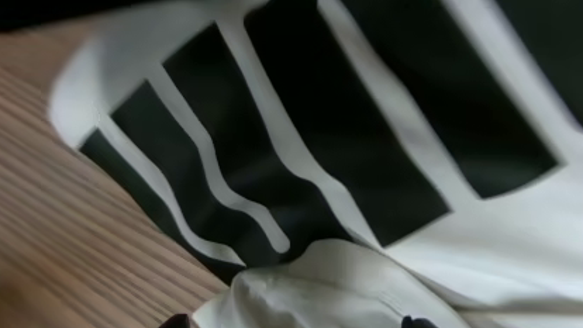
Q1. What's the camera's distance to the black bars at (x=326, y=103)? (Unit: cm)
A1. 16.3cm

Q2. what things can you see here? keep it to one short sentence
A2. there's a crumpled piece of fabric with a bold printed pattern, and a wood-grain surface under it.

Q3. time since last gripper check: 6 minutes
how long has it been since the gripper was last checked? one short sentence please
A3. it's been 6 minutes since the last gripper check.

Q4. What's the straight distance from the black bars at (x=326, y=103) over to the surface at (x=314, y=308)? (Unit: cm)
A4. 8.2cm

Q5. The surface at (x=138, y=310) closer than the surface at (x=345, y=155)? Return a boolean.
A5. false

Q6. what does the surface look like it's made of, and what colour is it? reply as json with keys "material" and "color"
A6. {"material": "wood", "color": "brown"}

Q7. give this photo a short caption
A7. black and white cloth up close

